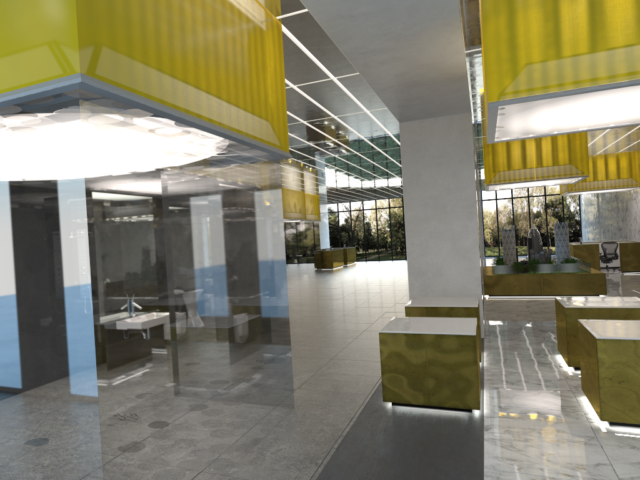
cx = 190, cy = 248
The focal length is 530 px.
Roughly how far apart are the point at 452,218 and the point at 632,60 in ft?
23.5

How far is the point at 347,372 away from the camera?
1018 cm

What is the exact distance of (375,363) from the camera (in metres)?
10.8

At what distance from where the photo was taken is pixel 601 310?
9.08 m

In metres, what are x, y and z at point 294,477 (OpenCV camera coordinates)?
(1.12, 2.51, 5.83)

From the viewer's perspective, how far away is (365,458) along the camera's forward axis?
624 cm

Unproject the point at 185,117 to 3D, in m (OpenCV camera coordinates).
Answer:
(-0.04, -1.30, 5.31)

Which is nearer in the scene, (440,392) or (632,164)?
(440,392)

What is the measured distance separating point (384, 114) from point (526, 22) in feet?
27.6

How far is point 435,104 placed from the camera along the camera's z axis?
457 inches

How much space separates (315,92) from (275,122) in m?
4.90

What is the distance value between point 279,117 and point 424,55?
262cm

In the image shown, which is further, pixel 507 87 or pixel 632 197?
pixel 632 197

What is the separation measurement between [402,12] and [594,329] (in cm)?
495

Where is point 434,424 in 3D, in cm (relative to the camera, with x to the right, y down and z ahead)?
(330, 238, 722)

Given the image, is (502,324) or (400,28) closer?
(400,28)

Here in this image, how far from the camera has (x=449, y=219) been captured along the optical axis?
1293 centimetres

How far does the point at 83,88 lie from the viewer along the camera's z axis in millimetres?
4091

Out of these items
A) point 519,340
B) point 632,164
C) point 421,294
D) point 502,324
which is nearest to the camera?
point 519,340

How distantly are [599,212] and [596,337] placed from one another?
1494 inches

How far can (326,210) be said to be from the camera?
2087 inches

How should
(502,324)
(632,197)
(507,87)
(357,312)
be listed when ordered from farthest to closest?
(632,197), (357,312), (502,324), (507,87)

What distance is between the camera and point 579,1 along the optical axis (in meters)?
6.19
